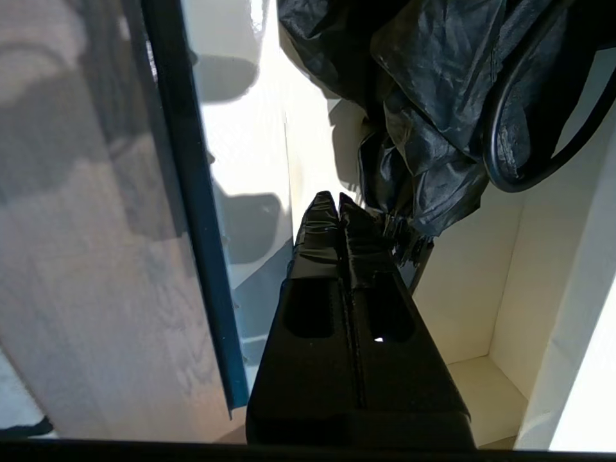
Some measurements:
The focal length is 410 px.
Query: What's the camera depth reading for pixel column 568, row 324?
Result: 19.4 cm.
Query: Compare pixel column 602, row 353 with pixel column 509, row 314: which one is closer to the camera?
Result: Pixel column 602, row 353.
Query: Determine whether pixel column 557, row 399 is positioned at a distance of less than 9.1 cm from the camera. True or false?
Result: False.
